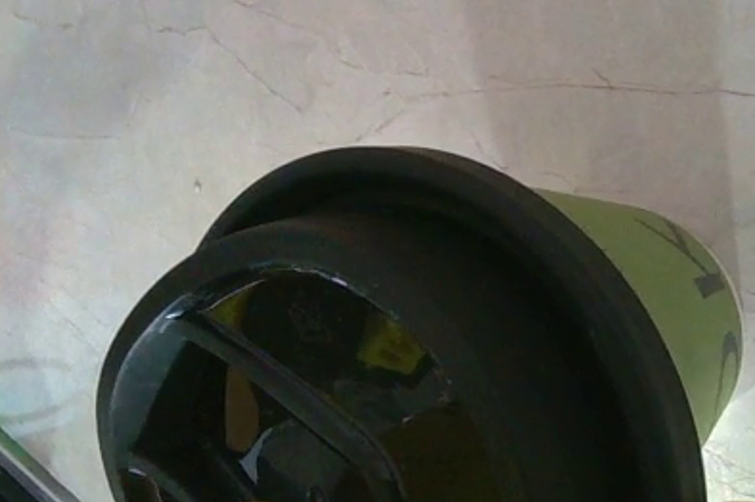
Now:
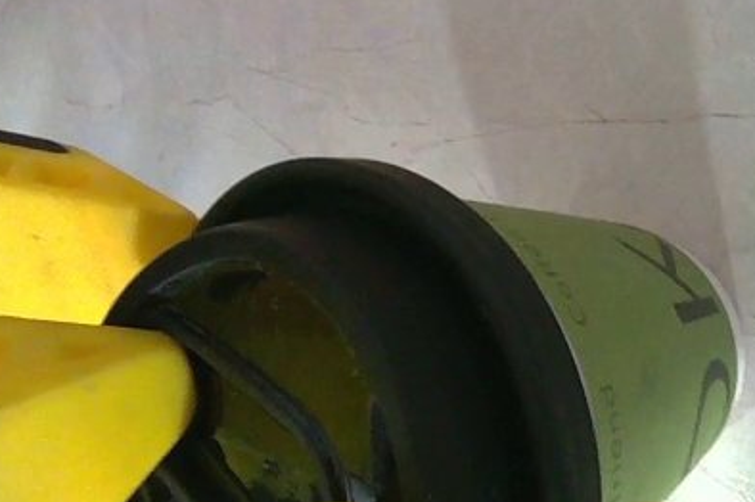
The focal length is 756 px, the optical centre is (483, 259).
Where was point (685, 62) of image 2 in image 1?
[699, 36]
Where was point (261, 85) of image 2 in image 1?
[242, 18]
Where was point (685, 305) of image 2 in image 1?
[701, 281]
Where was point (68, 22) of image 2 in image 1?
out of view
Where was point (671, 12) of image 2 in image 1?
out of view
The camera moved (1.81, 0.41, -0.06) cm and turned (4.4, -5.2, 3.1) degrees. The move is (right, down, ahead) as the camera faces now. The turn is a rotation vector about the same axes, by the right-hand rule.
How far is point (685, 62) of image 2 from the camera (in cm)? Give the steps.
Same point in image 1: (699, 36)
Lens distortion: small
Corrected for the turn = (699, 36) rotated by (-4.4, 5.2, -3.1) degrees = (759, 79)
Shift in x = 759 − 685 = 74 px
Pixels from centre = 759 − 483 = 276 px
Depth = (focal length × move right − pixels from centre × move ahead) / shift = (756 × 1.81 − 276 × (-0.06)) / 74 = (1368.36 − (-16.56)) / 74 = 1384.92 / 74 = 18.7 cm
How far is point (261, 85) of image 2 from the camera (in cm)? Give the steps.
Same point in image 1: (242, 18)
Lens distortion: small
Corrected for the turn = (242, 18) rotated by (-4.4, 5.2, -3.1) degrees = (309, 96)
Shift in x = 309 − 261 = 48 px
Pixels from centre = 309 − 483 = -174 px
Depth = (focal length × move right − pixels from centre × move ahead) / shift = (756 × 1.81 − (-174) × (-0.06)) / 48 = (1368.36 − 10.44) / 48 = 1357.92 / 48 = 28.3 cm
